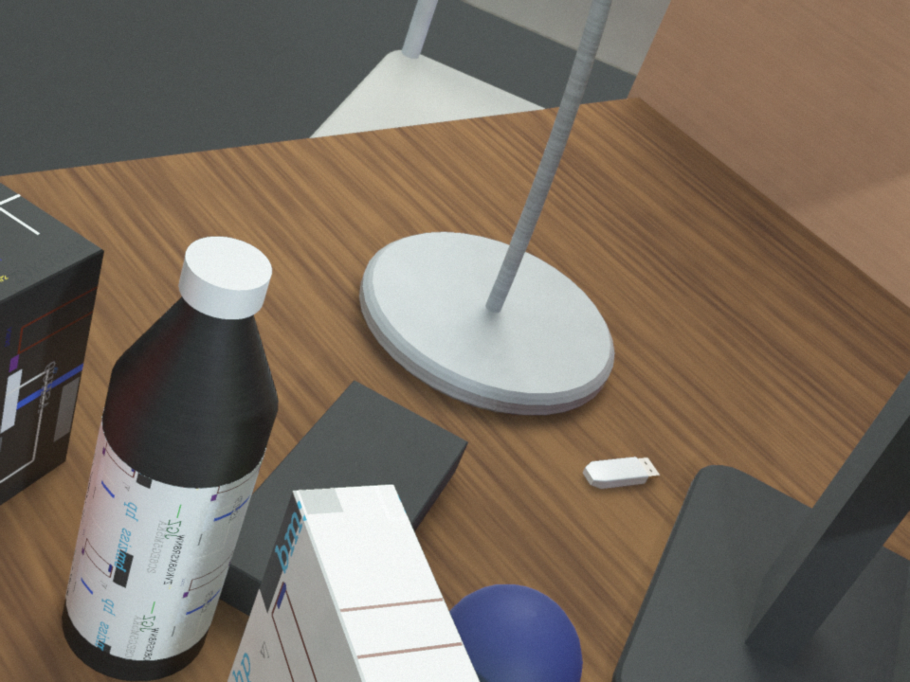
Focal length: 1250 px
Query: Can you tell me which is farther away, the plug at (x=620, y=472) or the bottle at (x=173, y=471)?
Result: the plug
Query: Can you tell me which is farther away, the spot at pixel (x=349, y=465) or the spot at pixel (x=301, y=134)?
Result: the spot at pixel (x=301, y=134)
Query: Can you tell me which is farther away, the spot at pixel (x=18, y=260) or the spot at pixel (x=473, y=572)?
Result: the spot at pixel (x=473, y=572)
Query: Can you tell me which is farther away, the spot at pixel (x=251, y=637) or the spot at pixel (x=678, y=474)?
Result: the spot at pixel (x=678, y=474)
